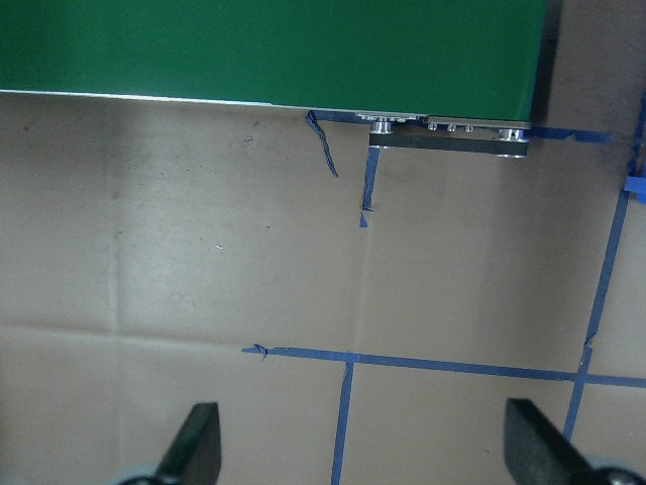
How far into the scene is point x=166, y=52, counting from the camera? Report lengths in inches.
14.0
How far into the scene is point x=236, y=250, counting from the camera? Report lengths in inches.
18.3
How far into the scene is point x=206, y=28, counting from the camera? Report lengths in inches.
13.8
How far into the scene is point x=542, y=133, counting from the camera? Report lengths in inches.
16.9
